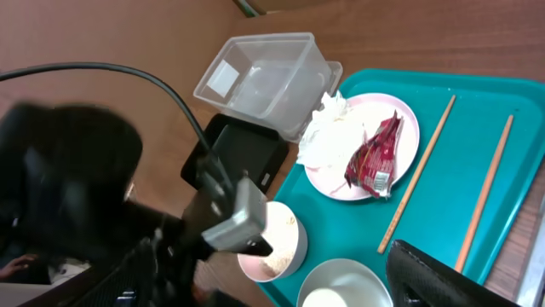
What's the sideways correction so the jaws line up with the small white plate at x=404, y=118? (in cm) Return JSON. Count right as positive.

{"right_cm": 19.6}

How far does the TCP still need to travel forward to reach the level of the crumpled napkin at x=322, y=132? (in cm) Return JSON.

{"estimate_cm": 36.5}

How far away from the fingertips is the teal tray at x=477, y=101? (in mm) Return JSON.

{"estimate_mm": 398}

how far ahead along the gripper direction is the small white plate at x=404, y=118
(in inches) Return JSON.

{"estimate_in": 12.5}

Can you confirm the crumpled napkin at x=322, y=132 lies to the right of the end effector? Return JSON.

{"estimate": true}

